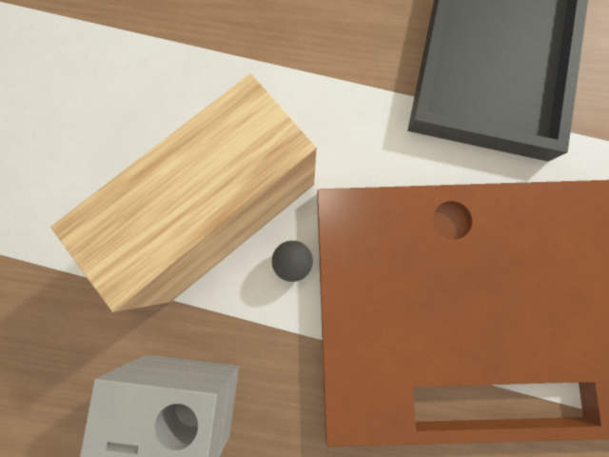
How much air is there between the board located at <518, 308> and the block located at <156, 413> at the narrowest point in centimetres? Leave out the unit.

6.2

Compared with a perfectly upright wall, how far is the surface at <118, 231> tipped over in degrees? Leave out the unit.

90

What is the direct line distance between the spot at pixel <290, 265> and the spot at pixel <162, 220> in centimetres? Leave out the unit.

8.8

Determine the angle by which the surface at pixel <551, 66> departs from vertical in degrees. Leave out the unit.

90

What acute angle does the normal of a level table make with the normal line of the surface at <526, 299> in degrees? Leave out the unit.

0

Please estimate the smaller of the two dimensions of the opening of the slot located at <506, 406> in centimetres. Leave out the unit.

2.8

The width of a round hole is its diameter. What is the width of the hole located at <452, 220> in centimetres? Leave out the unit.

2.9

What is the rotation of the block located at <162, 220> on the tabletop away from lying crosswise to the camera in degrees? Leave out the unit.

40

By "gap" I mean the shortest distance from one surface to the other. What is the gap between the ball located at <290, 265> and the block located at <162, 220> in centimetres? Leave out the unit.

2.1

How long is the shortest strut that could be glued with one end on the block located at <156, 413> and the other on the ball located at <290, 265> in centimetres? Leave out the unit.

7.2

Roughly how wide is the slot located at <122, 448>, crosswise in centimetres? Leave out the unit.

0.4

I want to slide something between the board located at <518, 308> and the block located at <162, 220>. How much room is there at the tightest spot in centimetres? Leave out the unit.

0.7

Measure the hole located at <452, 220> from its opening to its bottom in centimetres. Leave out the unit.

0.9

